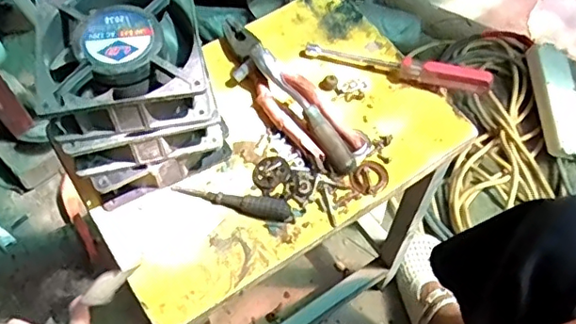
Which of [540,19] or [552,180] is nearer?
[552,180]

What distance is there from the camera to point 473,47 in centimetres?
111.2

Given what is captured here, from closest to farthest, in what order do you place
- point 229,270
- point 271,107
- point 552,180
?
1. point 229,270
2. point 271,107
3. point 552,180

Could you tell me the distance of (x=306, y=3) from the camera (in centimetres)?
60.4

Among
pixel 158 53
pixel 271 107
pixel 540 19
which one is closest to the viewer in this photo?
pixel 158 53

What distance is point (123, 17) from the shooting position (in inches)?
17.11

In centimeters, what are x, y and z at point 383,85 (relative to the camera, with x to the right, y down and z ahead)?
(9.2, -7.4, 55.4)

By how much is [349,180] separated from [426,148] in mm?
78

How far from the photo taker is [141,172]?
0.464 metres

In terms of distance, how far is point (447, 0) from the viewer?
126.5 centimetres

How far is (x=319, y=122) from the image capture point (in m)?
0.506

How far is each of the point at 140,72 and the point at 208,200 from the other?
0.128 m

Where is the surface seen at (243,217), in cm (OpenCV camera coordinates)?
(-3.8, 4.7, 48.6)

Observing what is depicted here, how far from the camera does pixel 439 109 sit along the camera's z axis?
540mm

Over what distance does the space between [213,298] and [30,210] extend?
62.4cm

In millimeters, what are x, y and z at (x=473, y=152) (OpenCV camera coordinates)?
(324, -17, 1000)

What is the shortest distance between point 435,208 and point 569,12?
585 millimetres

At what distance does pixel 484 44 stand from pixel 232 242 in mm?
812

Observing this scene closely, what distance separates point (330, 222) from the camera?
48.4 centimetres

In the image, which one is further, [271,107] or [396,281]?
[396,281]

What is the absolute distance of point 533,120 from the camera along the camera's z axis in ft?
3.416

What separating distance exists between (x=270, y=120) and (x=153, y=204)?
128 mm

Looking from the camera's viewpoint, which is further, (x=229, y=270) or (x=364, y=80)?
(x=364, y=80)
